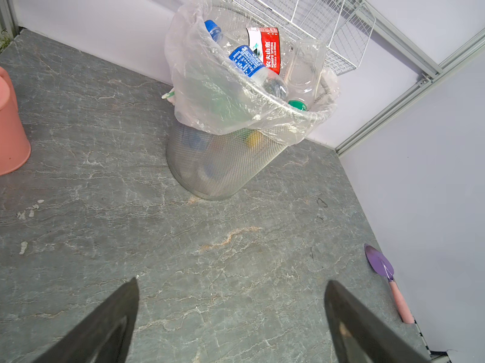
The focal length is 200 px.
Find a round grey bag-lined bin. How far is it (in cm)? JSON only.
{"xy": [213, 163], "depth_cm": 38.1}
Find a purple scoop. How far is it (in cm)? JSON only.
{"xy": [381, 265], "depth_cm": 61.4}
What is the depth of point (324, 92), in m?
0.376
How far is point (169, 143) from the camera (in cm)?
46.2
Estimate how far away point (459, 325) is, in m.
0.549
